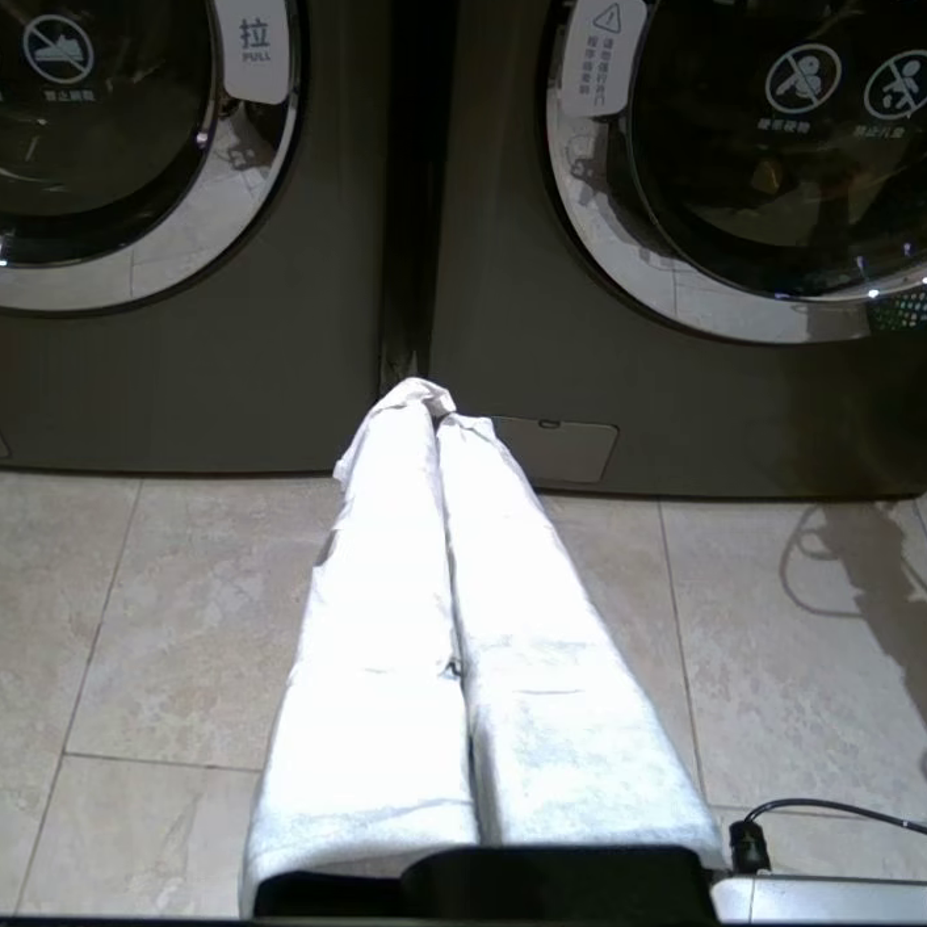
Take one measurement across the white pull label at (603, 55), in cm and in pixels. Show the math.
Real span: about 5.5 cm
Edge pixels: (564, 47), (634, 62)
Span in the image = sqrt((634 - 564)^2 + (62 - 47)^2) = 72 px
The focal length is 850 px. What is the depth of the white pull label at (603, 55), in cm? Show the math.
Depth = focal length * real span / span in the image = 850 * 5.5 / 72 = 64.9 cm
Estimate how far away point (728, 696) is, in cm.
95.3
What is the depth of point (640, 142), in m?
0.71
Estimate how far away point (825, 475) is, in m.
1.06
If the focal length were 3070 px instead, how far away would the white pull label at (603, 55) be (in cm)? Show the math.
Depth = focal length * real span / span in the image = 3070 * 5.5 / 72 = 234.5 cm
